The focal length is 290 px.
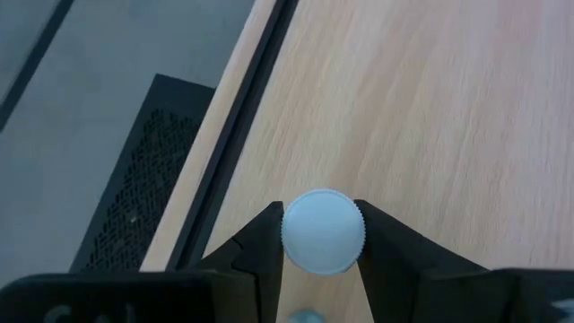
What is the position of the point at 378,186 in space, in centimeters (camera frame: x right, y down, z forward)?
(4.7, 1.2, 15.4)

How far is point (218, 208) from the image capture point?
0.536ft

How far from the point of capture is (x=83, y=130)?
1163 mm

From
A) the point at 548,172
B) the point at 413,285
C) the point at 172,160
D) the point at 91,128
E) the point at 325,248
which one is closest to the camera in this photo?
the point at 413,285

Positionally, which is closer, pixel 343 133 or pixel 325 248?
pixel 325 248

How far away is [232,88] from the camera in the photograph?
20.4 centimetres

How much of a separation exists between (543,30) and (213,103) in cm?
21.0

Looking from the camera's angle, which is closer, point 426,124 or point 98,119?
point 426,124

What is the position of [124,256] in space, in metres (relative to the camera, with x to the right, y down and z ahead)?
(-0.277, 0.154, 0.482)

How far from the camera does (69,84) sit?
1220 millimetres

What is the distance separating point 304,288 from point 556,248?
0.124 metres

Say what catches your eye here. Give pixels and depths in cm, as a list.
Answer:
- medicine bottle (324, 231): 8.6 cm

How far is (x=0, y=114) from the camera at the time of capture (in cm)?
122.4

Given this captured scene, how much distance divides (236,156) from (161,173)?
1.278 ft

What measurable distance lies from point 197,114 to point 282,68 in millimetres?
387

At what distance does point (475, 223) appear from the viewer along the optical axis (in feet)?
0.476

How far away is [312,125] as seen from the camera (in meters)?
0.166

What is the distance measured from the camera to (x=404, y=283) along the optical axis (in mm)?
64
